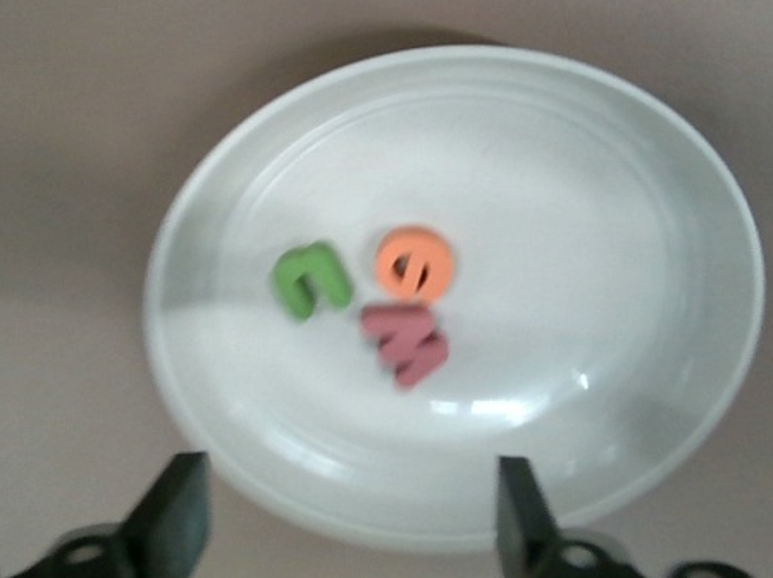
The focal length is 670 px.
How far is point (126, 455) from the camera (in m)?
0.273
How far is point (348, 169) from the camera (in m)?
0.210
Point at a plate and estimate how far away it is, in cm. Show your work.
Pixel: (599, 310)
Edge pixels: (155, 372), (751, 221)
Span in pixels = sqrt((751 - 155)^2 + (372 - 221)^2) = 615 px
Real span ≈ 19.7 cm
Depth = focal length * real span / span in pixels = 670 * 19.7 / 615 = 21.5 cm
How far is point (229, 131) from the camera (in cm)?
20.9
